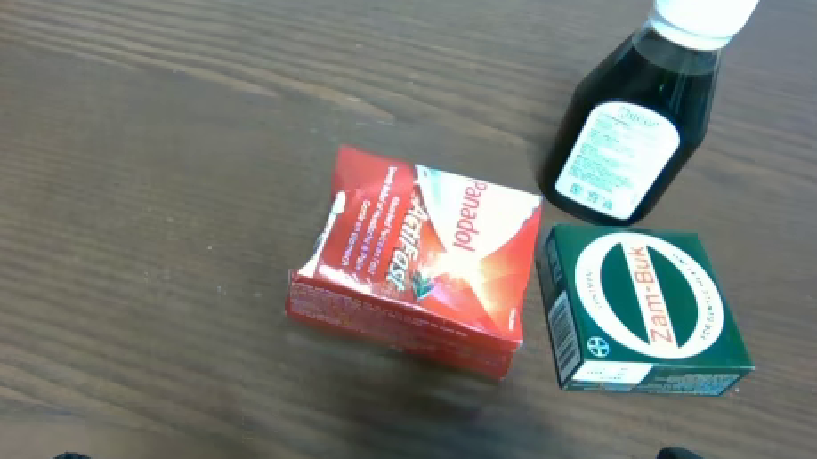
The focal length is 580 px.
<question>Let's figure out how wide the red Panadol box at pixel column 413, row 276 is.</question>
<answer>Around 0.075m.</answer>
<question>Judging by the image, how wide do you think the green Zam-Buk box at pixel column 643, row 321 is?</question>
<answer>Around 0.066m.</answer>
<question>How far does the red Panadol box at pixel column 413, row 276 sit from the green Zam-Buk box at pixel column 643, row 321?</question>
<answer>Around 0.086m.</answer>
